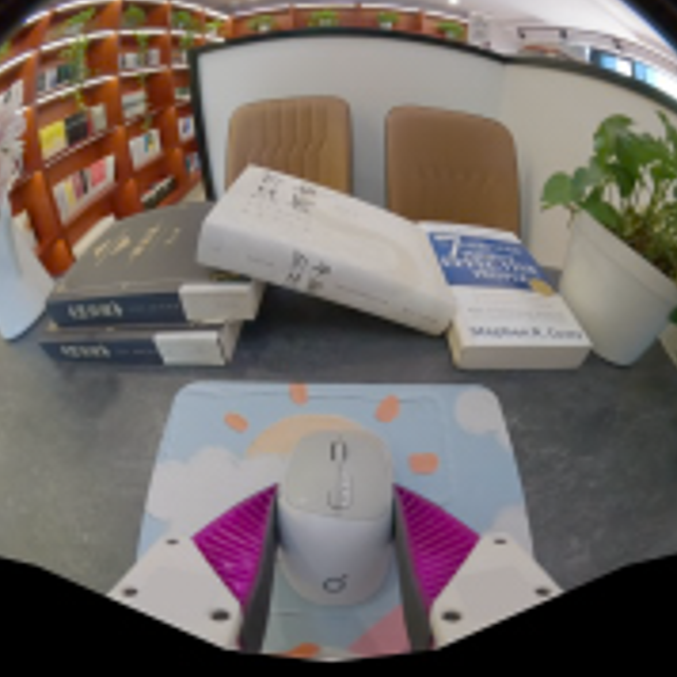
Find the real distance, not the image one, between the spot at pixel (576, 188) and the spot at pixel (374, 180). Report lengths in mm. 1111 mm.
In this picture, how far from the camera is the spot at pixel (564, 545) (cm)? 15.4 cm.
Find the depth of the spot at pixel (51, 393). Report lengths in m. 0.238 m.
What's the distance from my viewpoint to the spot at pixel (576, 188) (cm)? 18.6 cm.
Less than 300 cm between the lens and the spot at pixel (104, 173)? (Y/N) Y.
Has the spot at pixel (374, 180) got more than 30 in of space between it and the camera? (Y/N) Y.
